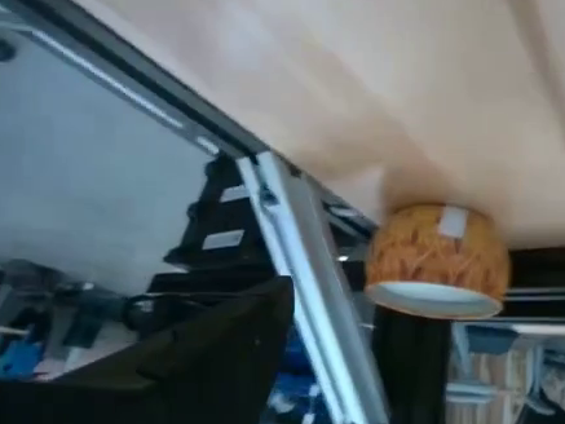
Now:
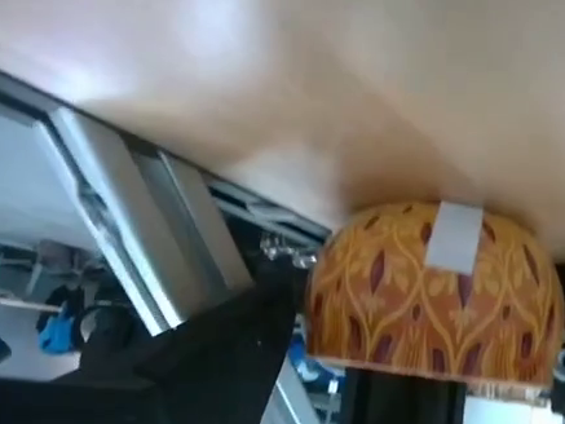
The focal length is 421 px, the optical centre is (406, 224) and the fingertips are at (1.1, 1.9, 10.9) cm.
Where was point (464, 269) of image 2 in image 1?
[458, 235]
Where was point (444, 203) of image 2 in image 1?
[447, 206]
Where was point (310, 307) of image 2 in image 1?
[375, 259]
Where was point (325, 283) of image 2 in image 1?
[384, 244]
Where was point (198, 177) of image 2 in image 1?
[315, 189]
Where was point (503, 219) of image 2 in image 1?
[477, 215]
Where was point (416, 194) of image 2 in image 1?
[432, 201]
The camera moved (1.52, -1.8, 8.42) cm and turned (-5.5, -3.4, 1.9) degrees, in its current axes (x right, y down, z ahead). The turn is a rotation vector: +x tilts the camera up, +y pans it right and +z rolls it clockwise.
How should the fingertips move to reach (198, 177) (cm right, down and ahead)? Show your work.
In image 1: (315, 189)
Lens distortion: small
Without the rotation = (315, 189) rotated by (5.5, 3.4, -1.9) degrees = (338, 151)
Parallax in x = 338 − 198 = 140 px
Pixels from centre = 338 − 406 = -68 px
Depth = (focal length × move right − pixels from centre × move ahead) / parallax = (421 × 1.52 − (-68) × 8.42) / 140 = (639.92 − (-572.56)) / 140 = 1212.48 / 140 = 8.7 cm
Right of the camera = (x − centre x) × depth / focal length = (198 − 406) × 8.7 / 421 = -4.3 cm
Down from the camera = (y − centre y) × depth / focal length = (177 − 224) × 8.7 / 421 = -1.0 cm
From the fingertips = (right, down, depth) − fingertips = (-4.3, -1.0, 8.7) − (1.1, 1.9, 10.9) = (-5.4, -2.9, -2.2) cm
Between the fingers? no
